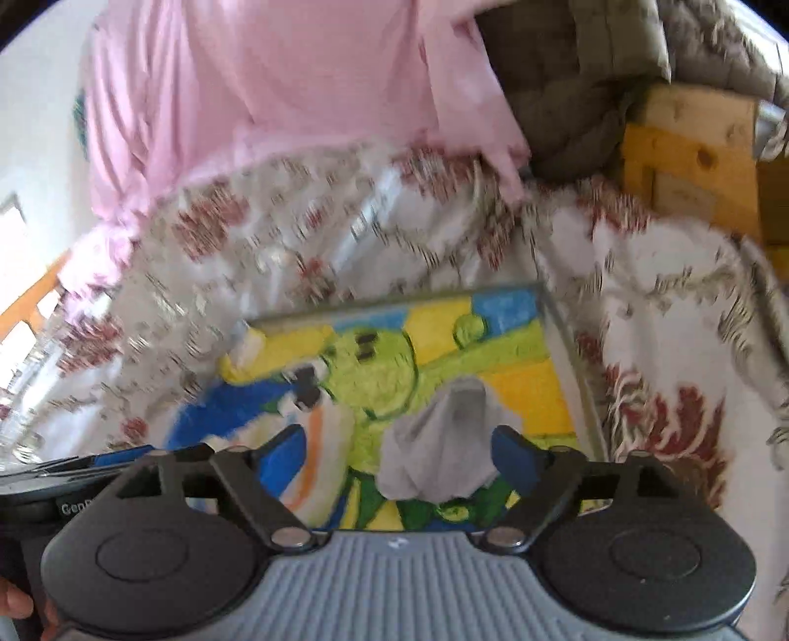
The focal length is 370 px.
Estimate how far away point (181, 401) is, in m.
0.367
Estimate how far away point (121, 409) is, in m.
0.352
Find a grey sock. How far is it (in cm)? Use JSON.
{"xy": [434, 444], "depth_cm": 23.1}
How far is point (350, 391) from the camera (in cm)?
33.5
